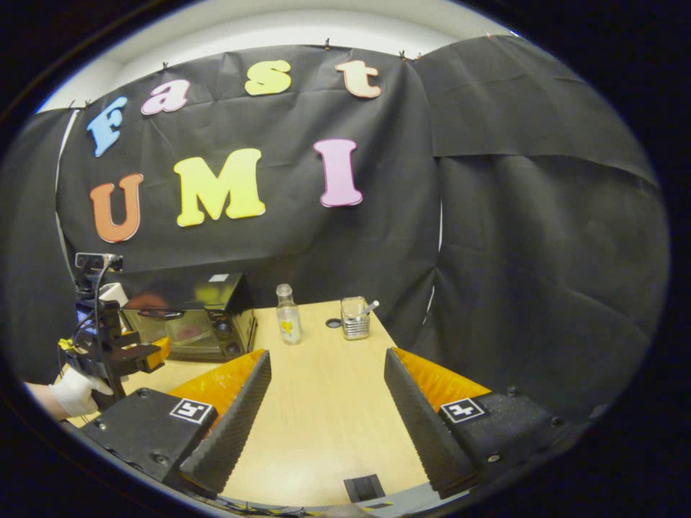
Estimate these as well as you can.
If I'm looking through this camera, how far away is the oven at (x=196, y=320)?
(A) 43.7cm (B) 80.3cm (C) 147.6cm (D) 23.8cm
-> A
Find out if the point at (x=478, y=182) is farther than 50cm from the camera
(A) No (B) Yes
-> B
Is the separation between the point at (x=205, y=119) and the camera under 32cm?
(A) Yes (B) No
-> B
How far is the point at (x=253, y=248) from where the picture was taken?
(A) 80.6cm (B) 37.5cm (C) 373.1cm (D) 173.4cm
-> A
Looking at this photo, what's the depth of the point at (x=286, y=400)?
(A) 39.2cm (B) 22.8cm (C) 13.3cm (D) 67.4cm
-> A
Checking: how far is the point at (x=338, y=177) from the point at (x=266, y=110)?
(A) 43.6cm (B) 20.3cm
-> A
